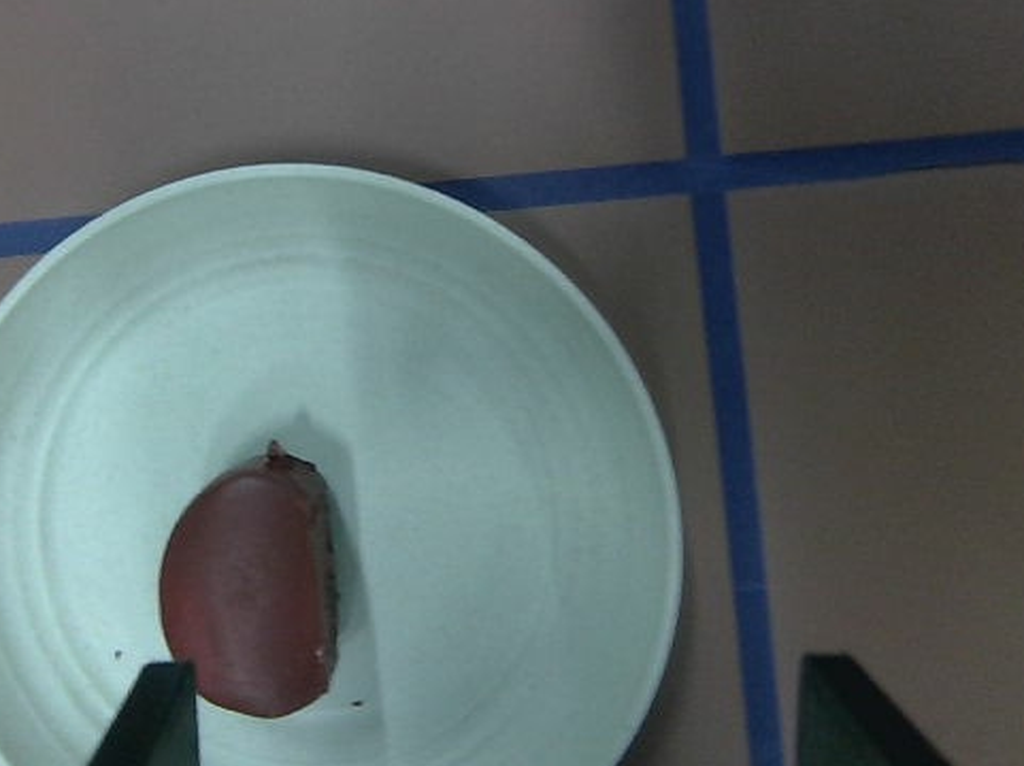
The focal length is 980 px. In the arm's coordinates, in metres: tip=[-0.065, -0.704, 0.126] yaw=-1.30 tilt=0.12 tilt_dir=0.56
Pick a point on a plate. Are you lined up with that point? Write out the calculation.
Plate: pixel (345, 313)
Going straight down, the gripper lands at: (473, 533)
Offset right in the image ~ -0.035 m
Offset up in the image ~ 0.062 m
Image right, in the arm's axes = (cos(yaw), sin(yaw)) = (cos(-1.30), sin(-1.30)) = (0.267, -0.964)
Image up, in the arm's axes = (-sin(yaw), cos(yaw)) = (0.964, 0.267)
Move = offset right * image right + offset up * image up = -0.035 * (0.267, -0.964) + 0.062 * (0.964, 0.267) = (0.050, 0.050) m
Target = tip + move = (-0.065, -0.704) + (0.050, 0.050) = (-0.015, -0.654) m
Length of the move = sqrt(0.050**2 + 0.050**2) = 0.071 m
Lined up (within 0.02 m)? 0.071 >= 0.02, so no
